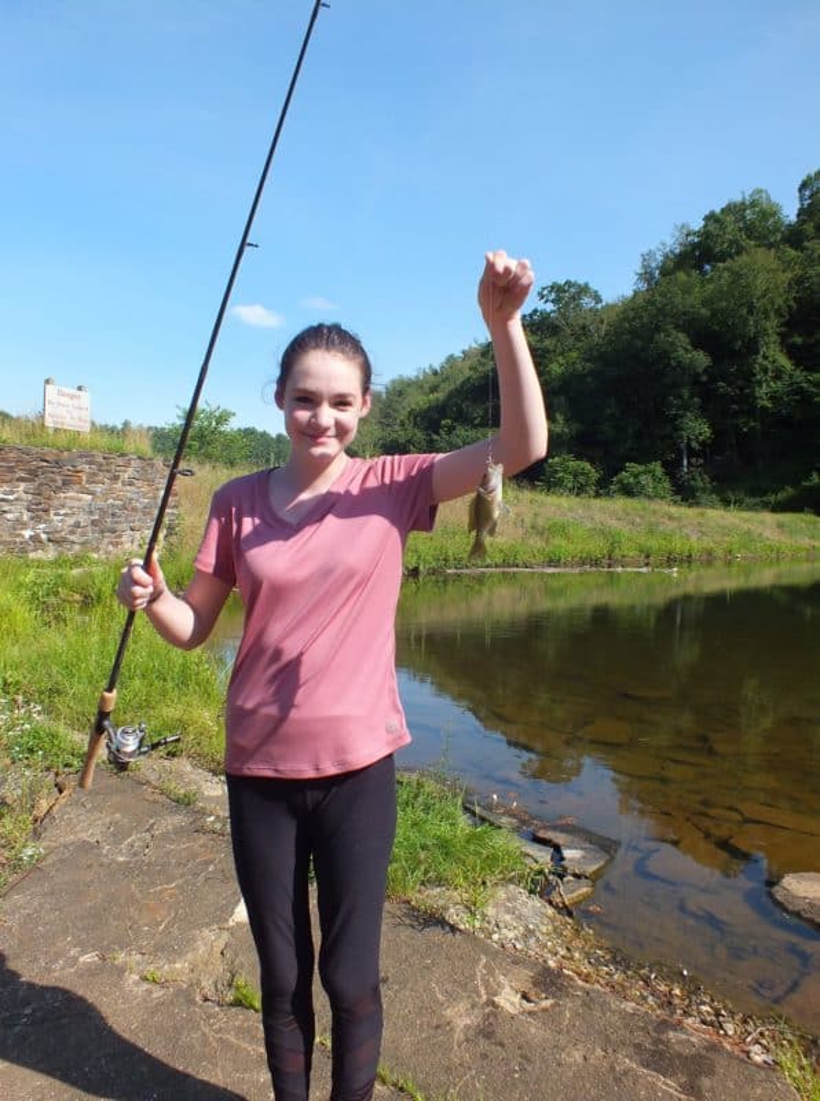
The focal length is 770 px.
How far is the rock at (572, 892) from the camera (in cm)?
498.0
